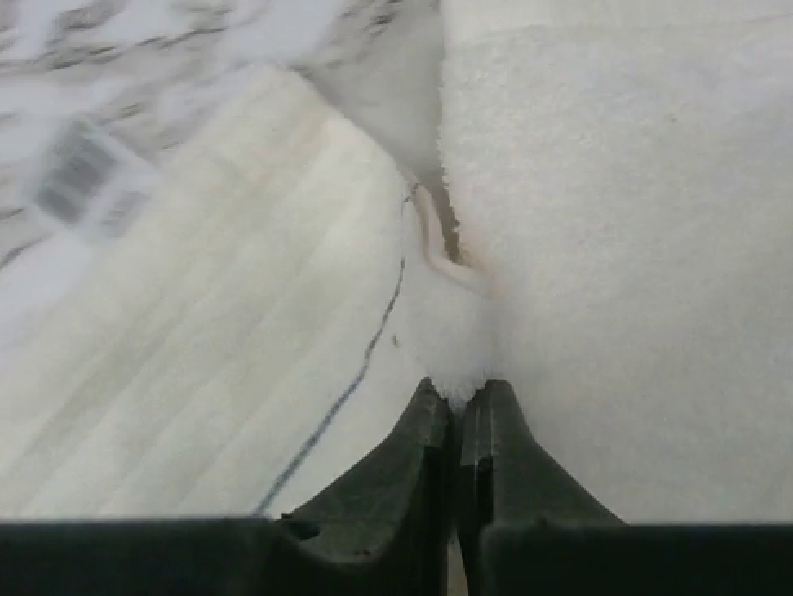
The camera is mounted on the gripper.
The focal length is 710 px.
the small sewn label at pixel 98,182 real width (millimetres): 30
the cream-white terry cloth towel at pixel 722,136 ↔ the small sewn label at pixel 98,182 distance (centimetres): 16.6
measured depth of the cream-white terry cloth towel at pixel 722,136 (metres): 0.181
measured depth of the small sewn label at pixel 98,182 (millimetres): 190
